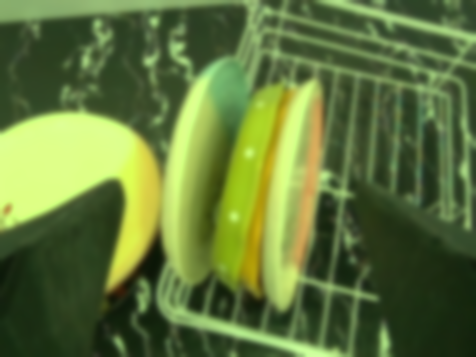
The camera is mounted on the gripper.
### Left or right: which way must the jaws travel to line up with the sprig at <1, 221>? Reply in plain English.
Left, I think.

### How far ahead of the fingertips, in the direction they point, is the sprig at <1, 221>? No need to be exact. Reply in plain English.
Around 4 in forward.

